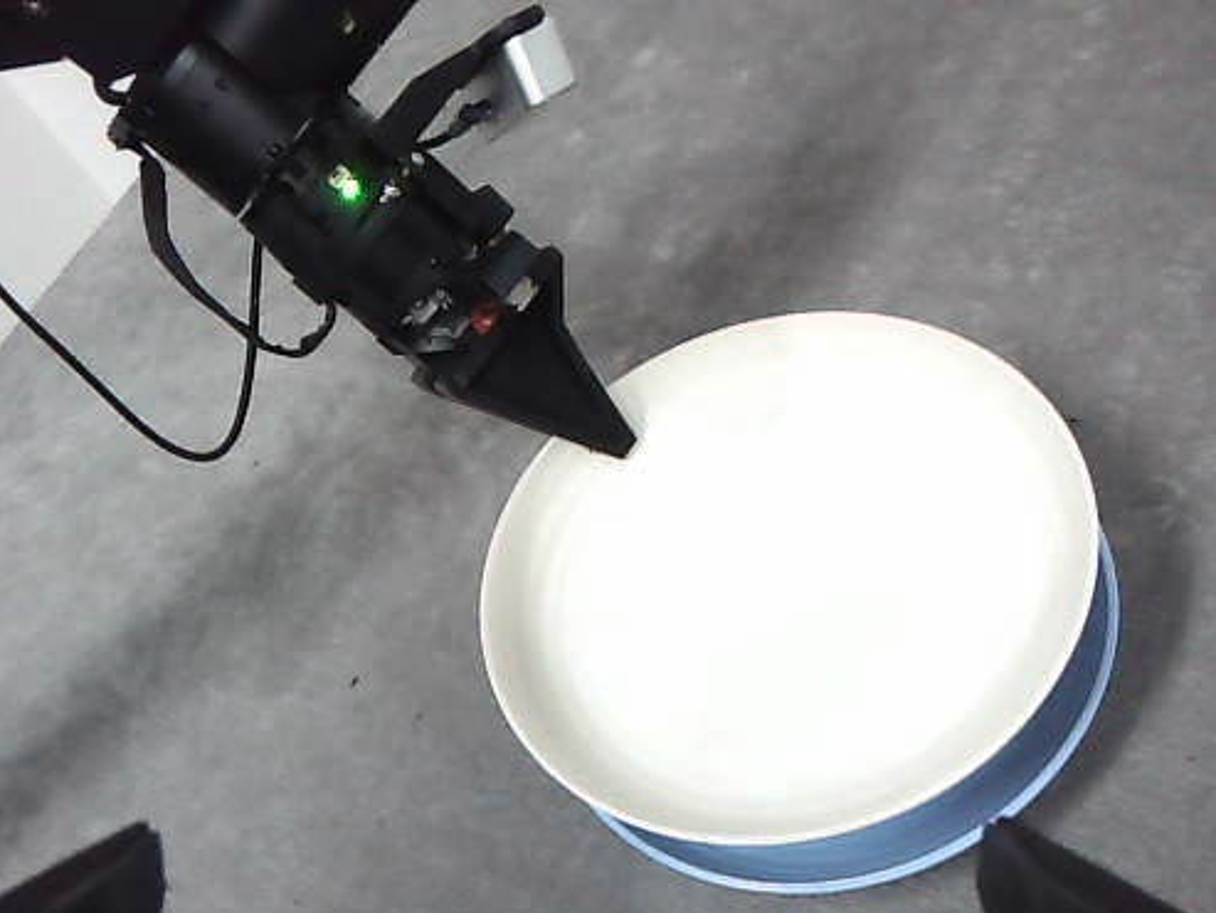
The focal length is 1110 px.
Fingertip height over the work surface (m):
0.246
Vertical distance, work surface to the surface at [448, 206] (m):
0.161
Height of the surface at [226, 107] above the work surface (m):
0.217
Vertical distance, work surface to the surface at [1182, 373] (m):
0.000
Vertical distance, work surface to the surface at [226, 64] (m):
0.225
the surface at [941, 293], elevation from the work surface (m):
0.000
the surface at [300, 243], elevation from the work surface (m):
0.177
